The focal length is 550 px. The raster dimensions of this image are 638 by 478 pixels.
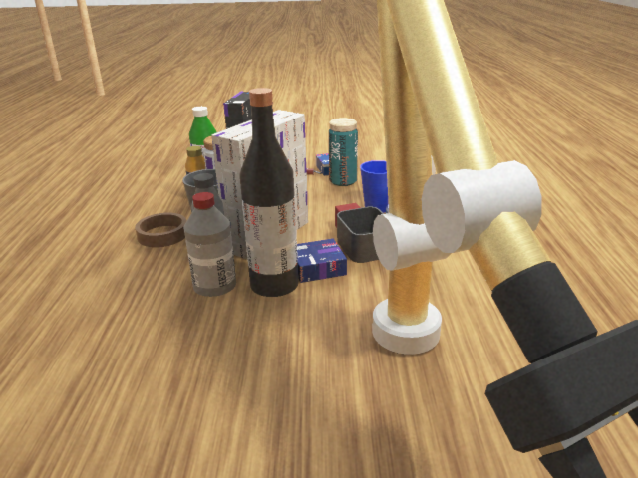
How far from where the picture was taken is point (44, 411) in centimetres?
63.4

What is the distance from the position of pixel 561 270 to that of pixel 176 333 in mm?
603

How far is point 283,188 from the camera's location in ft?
2.476

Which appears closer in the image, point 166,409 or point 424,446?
point 424,446

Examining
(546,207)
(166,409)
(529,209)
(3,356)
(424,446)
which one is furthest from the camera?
(546,207)

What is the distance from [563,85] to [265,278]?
1.619 meters

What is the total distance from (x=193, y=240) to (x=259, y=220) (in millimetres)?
104

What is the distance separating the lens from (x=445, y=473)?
1.801ft

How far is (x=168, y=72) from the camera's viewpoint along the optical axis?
7.606 ft

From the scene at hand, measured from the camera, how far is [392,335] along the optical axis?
0.696 m

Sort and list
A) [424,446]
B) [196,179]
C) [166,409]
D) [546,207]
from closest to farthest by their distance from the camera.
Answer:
[424,446] < [166,409] < [196,179] < [546,207]

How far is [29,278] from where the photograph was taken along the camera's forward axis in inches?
35.08

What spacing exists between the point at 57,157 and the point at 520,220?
4.207ft

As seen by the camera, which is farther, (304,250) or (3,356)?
(304,250)

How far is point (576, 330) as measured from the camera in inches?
15.86

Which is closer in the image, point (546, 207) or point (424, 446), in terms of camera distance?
point (424, 446)

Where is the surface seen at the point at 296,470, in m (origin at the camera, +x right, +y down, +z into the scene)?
(-0.023, 0.235, 0.556)

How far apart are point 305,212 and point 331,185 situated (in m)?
0.194

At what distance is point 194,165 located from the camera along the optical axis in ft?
3.625

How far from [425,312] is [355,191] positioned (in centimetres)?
50.9

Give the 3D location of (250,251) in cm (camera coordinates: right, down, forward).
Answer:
(-10.1, 1.8, 80.7)

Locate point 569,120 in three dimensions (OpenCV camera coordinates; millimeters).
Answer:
(725, -342, 1585)

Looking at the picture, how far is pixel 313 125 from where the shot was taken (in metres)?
1.596
